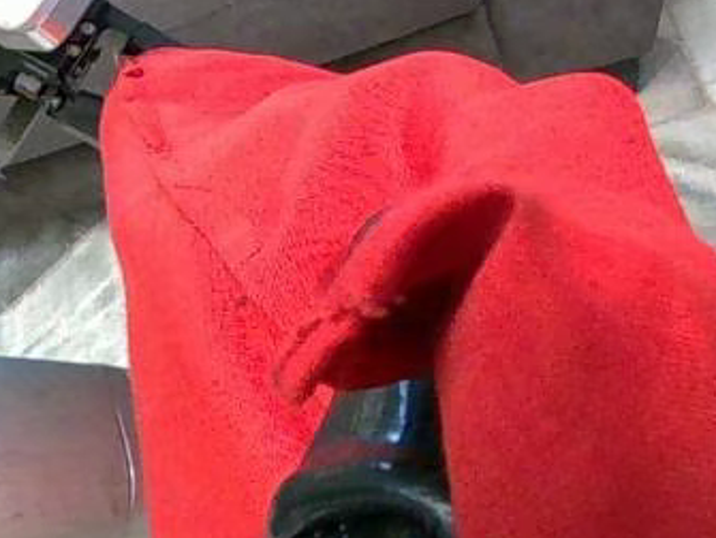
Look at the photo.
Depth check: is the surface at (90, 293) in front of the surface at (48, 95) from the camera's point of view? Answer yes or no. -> No.
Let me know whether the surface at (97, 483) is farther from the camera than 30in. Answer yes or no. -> No.
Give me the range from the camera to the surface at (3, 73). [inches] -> The z-distance from the camera to the surface at (3, 73) is 12.0in.
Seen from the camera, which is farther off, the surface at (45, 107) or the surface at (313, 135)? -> Of the two, the surface at (45, 107) and the surface at (313, 135), the farther is the surface at (45, 107).
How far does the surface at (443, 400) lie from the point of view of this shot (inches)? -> The camera depth at the surface at (443, 400) is 2.4in.
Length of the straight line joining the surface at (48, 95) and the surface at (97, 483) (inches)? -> In the real scene, the surface at (48, 95) and the surface at (97, 483) are separated by 5.6in, point to point.
